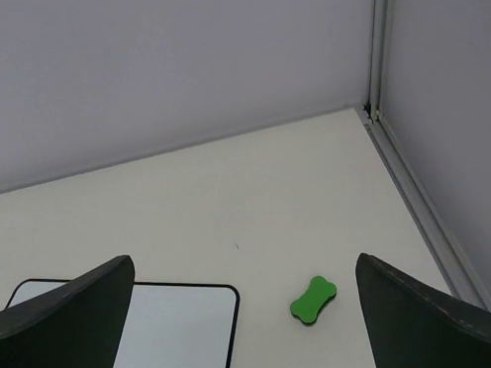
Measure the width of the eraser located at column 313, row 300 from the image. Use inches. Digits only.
1.4
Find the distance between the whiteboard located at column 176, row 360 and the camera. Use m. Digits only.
0.555
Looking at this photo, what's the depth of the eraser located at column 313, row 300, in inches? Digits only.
22.1
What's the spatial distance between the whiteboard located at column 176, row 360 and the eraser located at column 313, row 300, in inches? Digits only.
8.5
